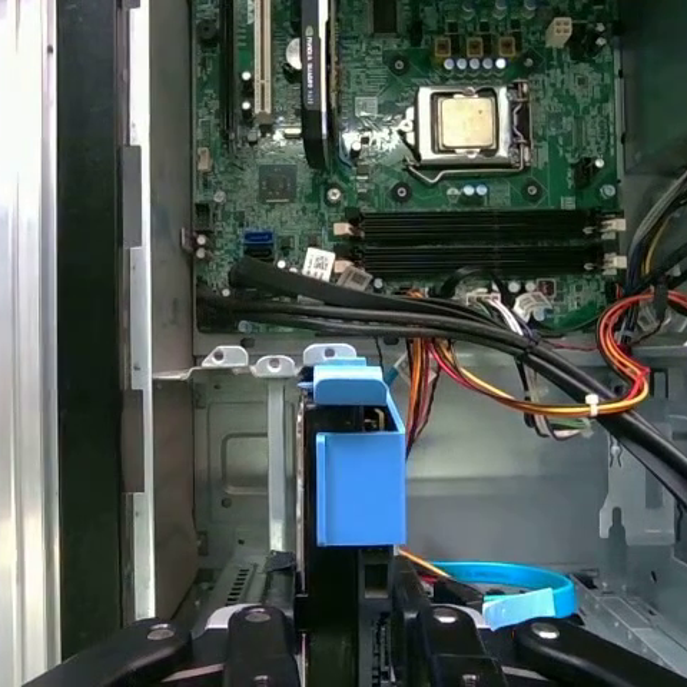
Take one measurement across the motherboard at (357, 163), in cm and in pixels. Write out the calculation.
Real size ~ 24.5 cm
Endpoints: (195, 163), (617, 163)
Size in pixels = 617 - 195 = 422 px
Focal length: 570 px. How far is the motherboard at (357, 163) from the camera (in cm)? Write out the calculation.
Distance = focal length * real size / size in pixels = 570 * 24.5 / 422 = 33.1 cm
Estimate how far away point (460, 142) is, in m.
0.322
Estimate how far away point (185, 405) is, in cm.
31.9
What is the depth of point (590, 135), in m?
0.326
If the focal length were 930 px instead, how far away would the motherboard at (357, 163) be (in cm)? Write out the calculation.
Distance = focal length * real size / size in pixels = 930 * 24.5 / 422 = 54.0 cm
